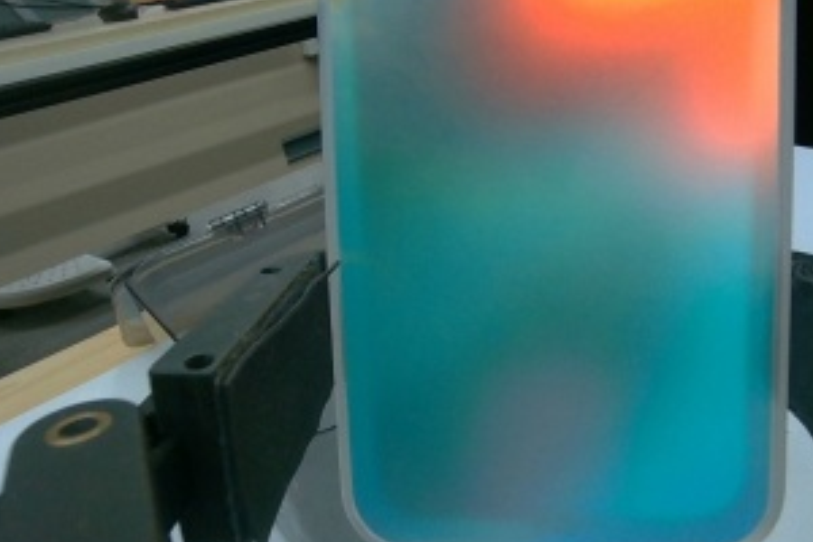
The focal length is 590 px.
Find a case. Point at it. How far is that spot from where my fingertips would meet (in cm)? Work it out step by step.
Where the fingertips would meet: at (542, 285), depth: about 11.2 cm
Case: at (559, 253), depth: about 8.6 cm
Forward = object depth - fingertip depth = 8.6 - 11.2 = -2.6 cm
Right of the fingertips: about 0.0 cm
Down from the fingertips: about -0.6 cm
Distance = sqrt(forward^2 + right^2 + down^2) = sqrt((-2.6)^2 + 0.0^2 + (-0.6)^2) = 2.7 cm
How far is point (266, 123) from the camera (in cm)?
142.0
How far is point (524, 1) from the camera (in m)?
0.082
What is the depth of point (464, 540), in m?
0.092
